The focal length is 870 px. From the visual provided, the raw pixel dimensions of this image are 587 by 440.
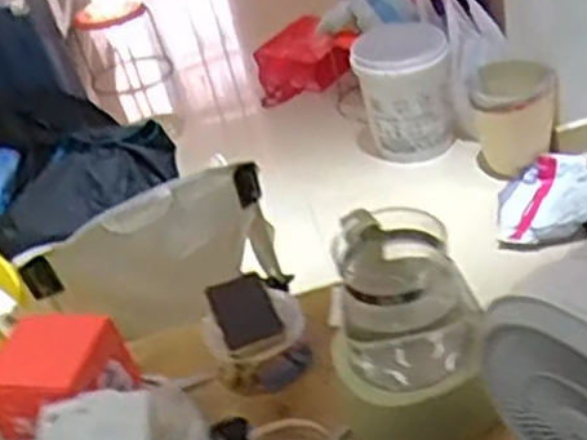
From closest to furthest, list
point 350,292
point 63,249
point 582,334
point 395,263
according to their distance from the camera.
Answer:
point 582,334
point 350,292
point 395,263
point 63,249

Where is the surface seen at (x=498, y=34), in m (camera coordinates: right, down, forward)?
(0.618, -0.564, 2.617)

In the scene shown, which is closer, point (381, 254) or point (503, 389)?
point (503, 389)

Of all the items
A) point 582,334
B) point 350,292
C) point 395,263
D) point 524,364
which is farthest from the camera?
point 395,263

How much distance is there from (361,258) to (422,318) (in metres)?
0.096

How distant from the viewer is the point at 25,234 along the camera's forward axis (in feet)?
8.110

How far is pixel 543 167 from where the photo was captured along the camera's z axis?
261.8 cm

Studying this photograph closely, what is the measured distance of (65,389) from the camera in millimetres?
861

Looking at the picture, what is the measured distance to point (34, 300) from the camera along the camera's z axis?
161.2 cm

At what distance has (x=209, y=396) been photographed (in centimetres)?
107.6

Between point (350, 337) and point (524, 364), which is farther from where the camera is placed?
point (350, 337)

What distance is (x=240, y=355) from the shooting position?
1.056 meters

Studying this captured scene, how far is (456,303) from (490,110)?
5.539ft

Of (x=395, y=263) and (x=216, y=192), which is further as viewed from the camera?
(x=216, y=192)

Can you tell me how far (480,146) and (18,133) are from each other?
1.353m

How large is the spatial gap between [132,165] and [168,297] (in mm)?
857

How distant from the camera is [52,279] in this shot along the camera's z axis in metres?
1.649

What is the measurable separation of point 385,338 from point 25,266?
0.910 metres

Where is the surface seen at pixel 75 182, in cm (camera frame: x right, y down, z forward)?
(-56.1, -9.3, 249.4)

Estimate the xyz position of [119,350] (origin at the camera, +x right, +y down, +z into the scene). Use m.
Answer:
(-0.176, 0.137, 0.955)

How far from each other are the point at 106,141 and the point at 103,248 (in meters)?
0.885

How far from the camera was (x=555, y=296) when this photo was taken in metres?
0.663

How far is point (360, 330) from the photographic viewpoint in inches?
36.03
